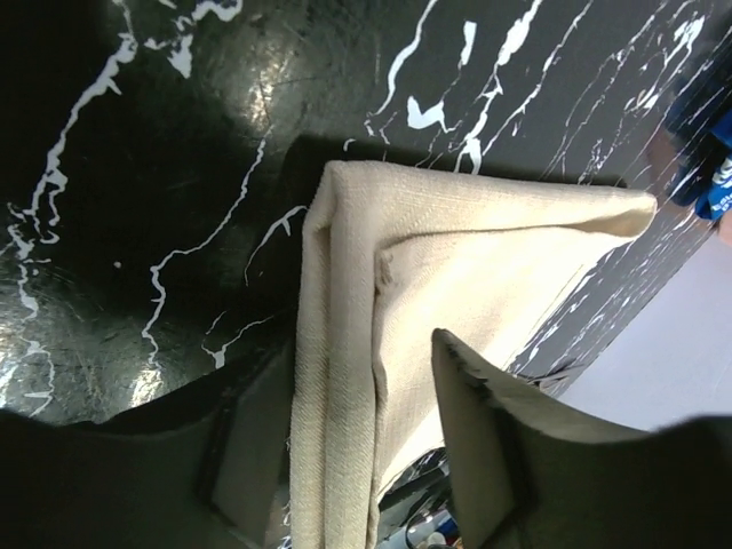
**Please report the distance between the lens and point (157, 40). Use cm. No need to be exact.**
It's about 7 cm away.

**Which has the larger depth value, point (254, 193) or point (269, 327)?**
Point (269, 327) is the farther one.

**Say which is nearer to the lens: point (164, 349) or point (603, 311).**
Going with point (164, 349).

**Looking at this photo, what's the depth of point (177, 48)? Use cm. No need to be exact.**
Its depth is about 8 cm.

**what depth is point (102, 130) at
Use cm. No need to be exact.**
Its depth is about 8 cm.

